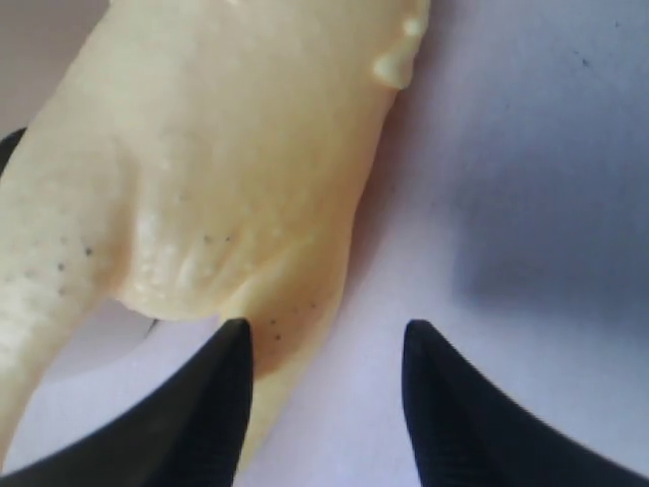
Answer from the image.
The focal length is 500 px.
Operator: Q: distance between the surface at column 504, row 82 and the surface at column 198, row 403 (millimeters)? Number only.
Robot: 120
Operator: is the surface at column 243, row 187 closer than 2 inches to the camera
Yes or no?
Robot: no
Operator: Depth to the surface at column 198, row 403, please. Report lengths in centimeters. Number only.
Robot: 7.9
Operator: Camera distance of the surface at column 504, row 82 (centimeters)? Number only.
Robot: 14.6
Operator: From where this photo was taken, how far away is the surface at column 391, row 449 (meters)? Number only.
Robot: 0.156
